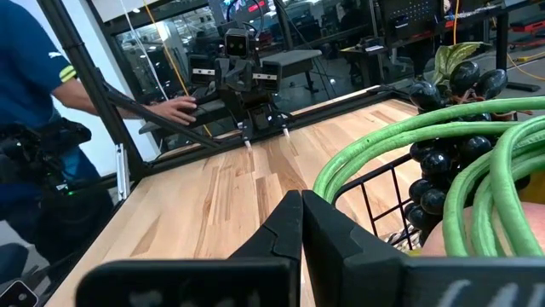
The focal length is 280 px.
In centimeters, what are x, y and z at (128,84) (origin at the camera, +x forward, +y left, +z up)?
(343.2, 187.8, 85.5)

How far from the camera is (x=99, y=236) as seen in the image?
51.2cm

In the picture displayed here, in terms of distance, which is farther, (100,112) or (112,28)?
(112,28)

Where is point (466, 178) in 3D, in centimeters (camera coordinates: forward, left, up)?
(14.3, -9.9, -1.3)

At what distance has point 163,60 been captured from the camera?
346.2 centimetres

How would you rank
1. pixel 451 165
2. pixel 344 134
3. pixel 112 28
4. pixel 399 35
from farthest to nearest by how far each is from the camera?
pixel 112 28, pixel 399 35, pixel 344 134, pixel 451 165

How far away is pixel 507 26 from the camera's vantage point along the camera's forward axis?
2599 mm

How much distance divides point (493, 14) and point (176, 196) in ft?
9.575

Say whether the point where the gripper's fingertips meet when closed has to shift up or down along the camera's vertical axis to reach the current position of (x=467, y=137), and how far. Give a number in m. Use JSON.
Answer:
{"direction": "up", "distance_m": 0.028}

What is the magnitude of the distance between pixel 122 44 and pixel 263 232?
4.040 metres

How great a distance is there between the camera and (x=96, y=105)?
0.667m

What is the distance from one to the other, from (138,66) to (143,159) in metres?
3.197

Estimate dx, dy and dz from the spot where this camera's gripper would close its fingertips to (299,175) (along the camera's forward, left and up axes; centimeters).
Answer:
(40.4, -3.0, -2.3)

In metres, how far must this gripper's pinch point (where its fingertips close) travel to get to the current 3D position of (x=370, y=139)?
0.066

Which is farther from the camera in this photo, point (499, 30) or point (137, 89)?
point (137, 89)

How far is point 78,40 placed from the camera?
0.627 meters

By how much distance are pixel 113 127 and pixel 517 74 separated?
12.626 feet

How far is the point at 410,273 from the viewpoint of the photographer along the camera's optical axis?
3.5 centimetres

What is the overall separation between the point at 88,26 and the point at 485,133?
3865 millimetres

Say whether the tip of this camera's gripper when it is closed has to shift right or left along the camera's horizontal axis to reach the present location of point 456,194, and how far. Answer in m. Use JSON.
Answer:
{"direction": "right", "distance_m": 0.080}

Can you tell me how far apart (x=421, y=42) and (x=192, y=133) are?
2.649 metres

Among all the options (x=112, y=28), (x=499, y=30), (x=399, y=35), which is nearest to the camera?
(x=399, y=35)

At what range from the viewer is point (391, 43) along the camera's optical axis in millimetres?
2253

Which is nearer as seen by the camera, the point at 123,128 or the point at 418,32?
the point at 123,128

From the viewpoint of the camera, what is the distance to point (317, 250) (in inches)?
3.08

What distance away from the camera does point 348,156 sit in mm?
149

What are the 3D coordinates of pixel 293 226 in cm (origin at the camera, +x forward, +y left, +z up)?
(7.3, -0.4, -1.9)
